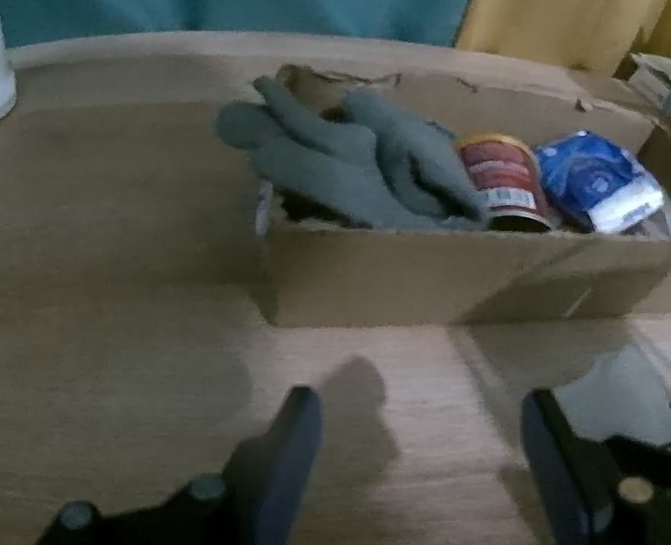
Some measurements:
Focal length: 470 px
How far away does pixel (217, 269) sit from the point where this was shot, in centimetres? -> 22.5 cm
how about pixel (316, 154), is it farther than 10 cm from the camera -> Yes
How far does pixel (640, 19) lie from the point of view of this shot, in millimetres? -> 464 mm
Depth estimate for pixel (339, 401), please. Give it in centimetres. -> 18.5 cm
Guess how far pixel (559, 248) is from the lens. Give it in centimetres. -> 16.7 cm
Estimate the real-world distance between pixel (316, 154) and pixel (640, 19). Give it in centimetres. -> 58.1 cm
